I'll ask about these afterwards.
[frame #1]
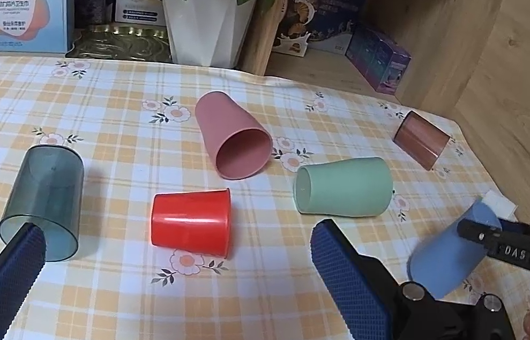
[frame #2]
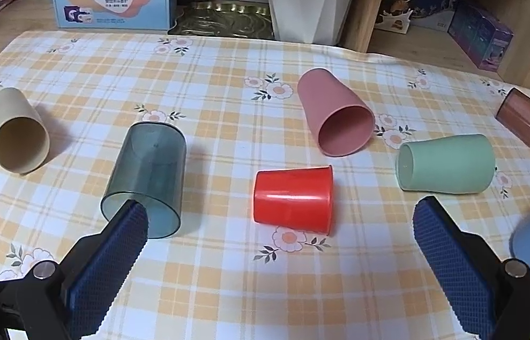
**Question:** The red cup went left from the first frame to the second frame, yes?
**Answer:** no

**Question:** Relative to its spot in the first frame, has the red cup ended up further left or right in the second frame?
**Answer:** right

